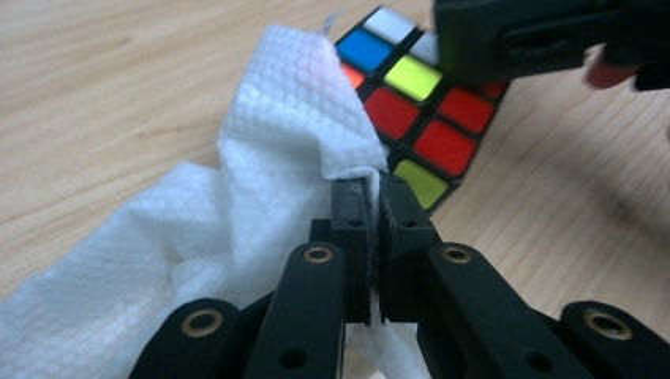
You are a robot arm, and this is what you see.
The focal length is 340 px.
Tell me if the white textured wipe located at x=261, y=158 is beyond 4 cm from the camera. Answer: yes
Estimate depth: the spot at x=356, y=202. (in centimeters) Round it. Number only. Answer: 8
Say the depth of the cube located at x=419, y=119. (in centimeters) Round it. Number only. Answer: 10
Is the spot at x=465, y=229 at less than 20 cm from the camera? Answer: yes
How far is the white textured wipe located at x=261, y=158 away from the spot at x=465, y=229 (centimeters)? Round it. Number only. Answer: 10
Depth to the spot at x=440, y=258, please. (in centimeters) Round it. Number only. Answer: 7
